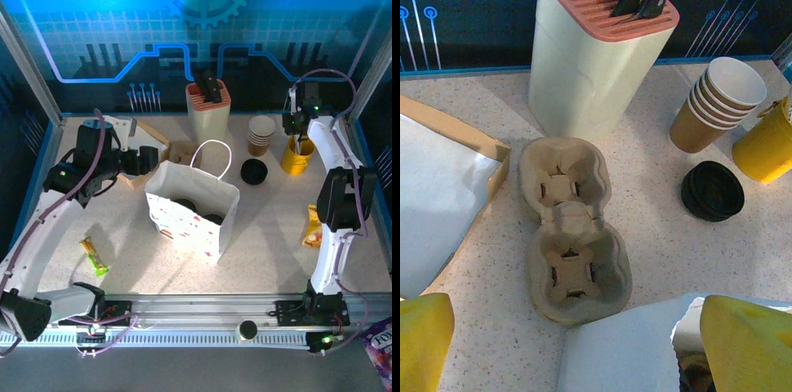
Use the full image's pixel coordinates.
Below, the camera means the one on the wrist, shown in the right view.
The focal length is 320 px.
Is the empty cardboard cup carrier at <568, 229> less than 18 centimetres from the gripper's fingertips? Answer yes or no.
no
